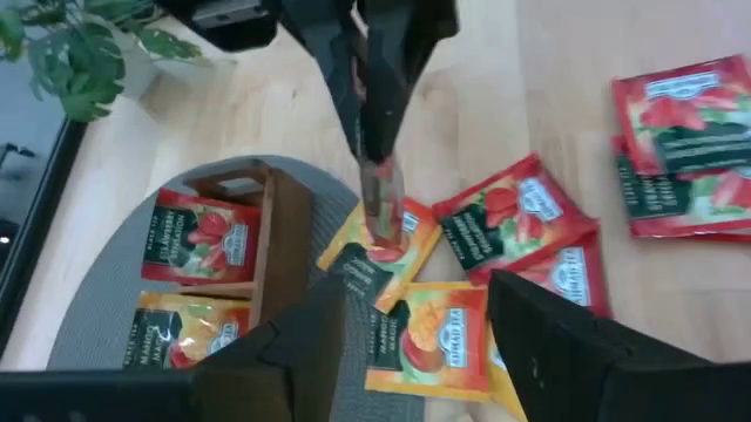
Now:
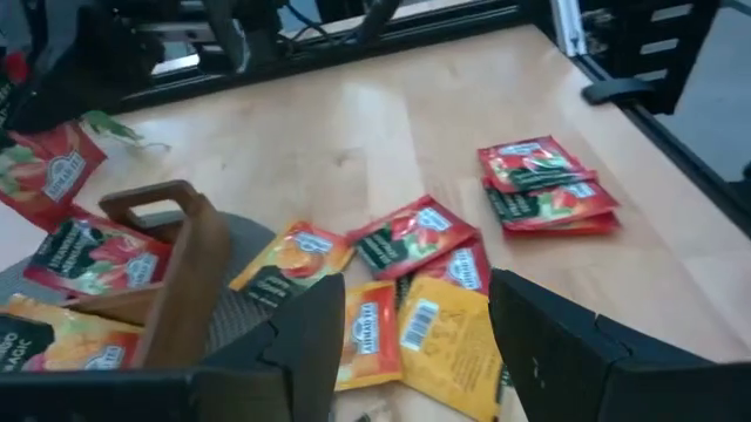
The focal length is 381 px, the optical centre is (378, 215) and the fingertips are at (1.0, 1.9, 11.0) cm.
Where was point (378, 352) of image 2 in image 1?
[466, 367]
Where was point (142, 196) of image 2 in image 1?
[223, 175]
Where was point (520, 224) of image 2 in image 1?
[656, 225]
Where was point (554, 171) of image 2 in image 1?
[729, 138]
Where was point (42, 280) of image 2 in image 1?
[158, 276]
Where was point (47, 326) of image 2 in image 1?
[174, 313]
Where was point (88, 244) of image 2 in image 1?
[185, 229]
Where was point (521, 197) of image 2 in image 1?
[667, 181]
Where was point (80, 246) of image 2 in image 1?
[179, 233]
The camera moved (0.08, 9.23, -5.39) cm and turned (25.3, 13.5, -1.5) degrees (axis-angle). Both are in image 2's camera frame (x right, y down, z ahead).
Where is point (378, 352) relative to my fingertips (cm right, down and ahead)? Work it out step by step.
Match in image 1: (466, 367)
Lens distortion: small
Without the rotation = (466, 367) rotated by (-25.3, -13.5, 1.5) degrees = (380, 616)
Shift in y = 616 - 352 = 264 px
Pixels from centre = 616 - 215 = 401 px
Depth = (focal length · move down - pixels from centre · move ahead) / shift = (381 · 9.23 - 401 · (-5.39)) / 264 = (3516.63 - (-2161.39)) / 264 = 5678.02 / 264 = 21.5 cm
Right of the camera = (x - centre x) · depth / focal length = (378 - 378) · 21.5 / 381 = 0.0 cm
Down from the camera = (y - centre y) · depth / focal length = (352 - 215) · 21.5 / 381 = 7.7 cm
Offset = (right, down, depth) - fingertips = (0.0, 7.7, 21.5) - (1.0, 1.9, 11.0) = (-1.0, 5.8, 10.5) cm
If I closed now, would that point be between the fingertips? no
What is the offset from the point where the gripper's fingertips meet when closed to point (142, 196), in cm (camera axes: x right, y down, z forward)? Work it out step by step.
Match in image 1: (223, 175)
Lens distortion: small
Without the rotation = (223, 175) rotated by (-25.3, -13.5, 1.5) degrees = (90, 350)
Shift in y = 350 - 196 = 154 px
Pixels from centre = 350 - 215 = 135 px
Depth = (focal length · move down - pixels from centre · move ahead) / shift = (381 · 9.23 - 135 · (-5.39)) / 154 = (3516.63 - (-727.65)) / 154 = 4244.28 / 154 = 27.6 cm
Right of the camera ≈ -17.3 cm
Down from the camera ≈ -1.4 cm
Offset = (right, down, depth) - fingertips = (-17.3, -1.4, 27.6) - (1.0, 1.9, 11.0) = (-18.3, -3.3, 16.6) cm
If I closed now, would that point be between the fingertips? no
